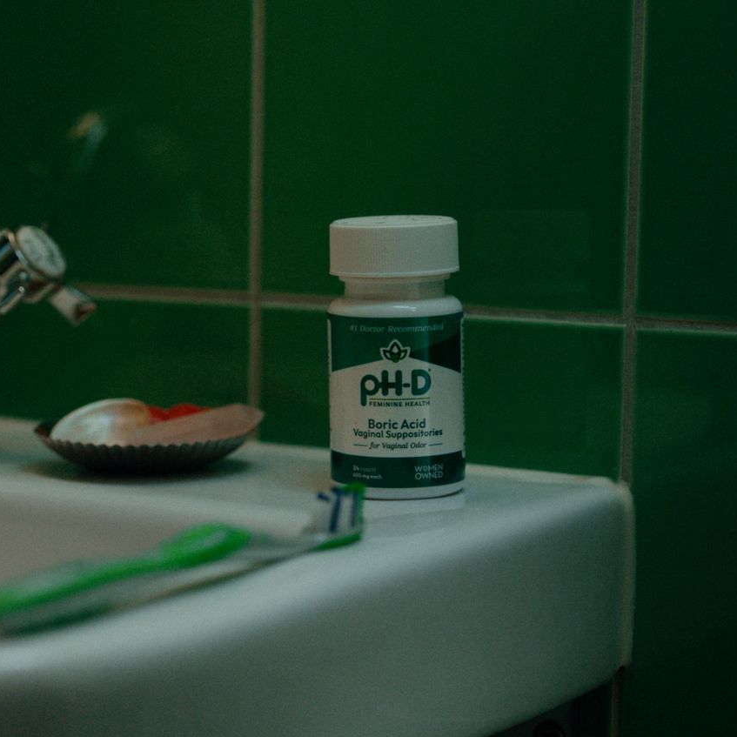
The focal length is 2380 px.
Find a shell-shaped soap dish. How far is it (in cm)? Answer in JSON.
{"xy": [147, 438], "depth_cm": 90.0}
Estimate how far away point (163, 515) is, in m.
0.847
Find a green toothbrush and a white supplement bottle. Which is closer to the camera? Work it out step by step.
Green toothbrush: pixel (165, 567), depth: about 70.4 cm
White supplement bottle: pixel (397, 357), depth: about 81.4 cm
Depths: 70.4 < 81.4
Closer to the camera: green toothbrush
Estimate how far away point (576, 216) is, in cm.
88.6
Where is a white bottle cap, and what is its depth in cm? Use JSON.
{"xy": [393, 245], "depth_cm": 81.2}
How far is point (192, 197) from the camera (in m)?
0.975
